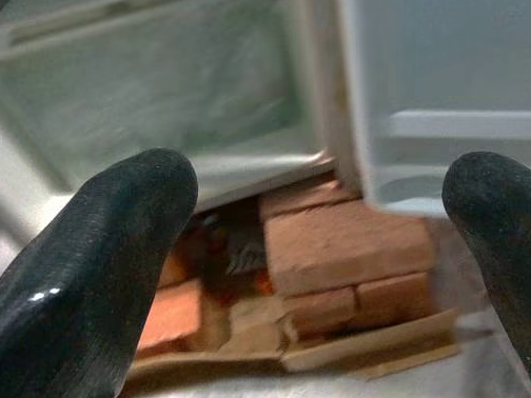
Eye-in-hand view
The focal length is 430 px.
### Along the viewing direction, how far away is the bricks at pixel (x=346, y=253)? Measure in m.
That's 0.529 metres.

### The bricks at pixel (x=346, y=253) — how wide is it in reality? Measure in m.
It measures about 0.103 metres.

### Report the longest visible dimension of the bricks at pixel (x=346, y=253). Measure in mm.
About 204 millimetres.

